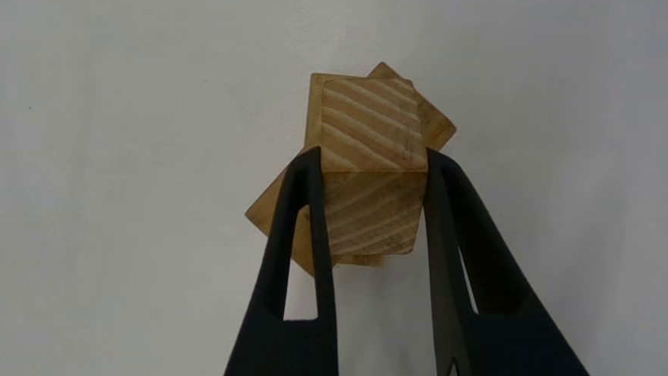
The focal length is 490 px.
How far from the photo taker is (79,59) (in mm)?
188

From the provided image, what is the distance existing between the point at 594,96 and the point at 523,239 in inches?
2.29

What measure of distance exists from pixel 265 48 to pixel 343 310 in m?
0.10

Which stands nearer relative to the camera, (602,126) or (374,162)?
(374,162)

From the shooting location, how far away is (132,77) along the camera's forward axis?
187 mm

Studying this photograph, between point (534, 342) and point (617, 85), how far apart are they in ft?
0.45

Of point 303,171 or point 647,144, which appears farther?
point 647,144

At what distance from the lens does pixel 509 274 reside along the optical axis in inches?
3.51

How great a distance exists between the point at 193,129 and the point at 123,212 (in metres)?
0.04

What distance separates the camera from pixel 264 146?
0.606ft

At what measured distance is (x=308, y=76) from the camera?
0.18 m

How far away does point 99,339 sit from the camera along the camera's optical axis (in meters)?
0.19

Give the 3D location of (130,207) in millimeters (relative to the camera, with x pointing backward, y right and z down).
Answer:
(-189, -78, 8)

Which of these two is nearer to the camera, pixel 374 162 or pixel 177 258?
pixel 374 162

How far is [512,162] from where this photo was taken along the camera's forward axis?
0.588 ft

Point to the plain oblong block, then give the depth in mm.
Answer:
(369,133), 123 mm

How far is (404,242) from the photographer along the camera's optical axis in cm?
13.3

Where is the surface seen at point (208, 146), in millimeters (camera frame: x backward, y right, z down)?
(-186, -47, -16)
